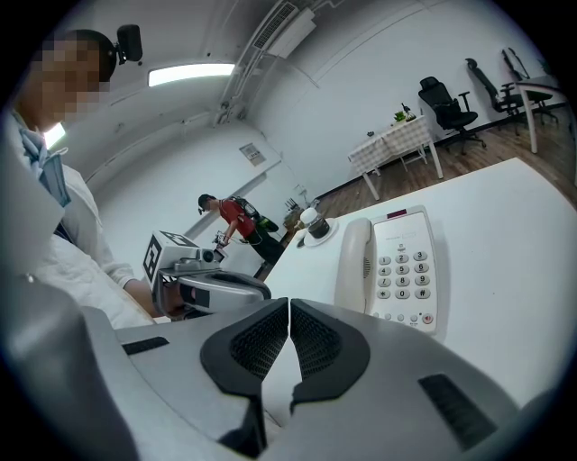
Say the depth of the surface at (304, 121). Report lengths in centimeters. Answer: 232.0cm
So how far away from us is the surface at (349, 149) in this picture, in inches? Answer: 90.8in
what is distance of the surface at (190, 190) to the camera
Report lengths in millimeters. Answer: 1939mm
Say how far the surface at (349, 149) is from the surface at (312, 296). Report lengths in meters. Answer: 2.889m
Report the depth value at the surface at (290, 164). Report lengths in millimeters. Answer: 3213mm
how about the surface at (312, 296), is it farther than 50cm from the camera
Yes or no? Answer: no
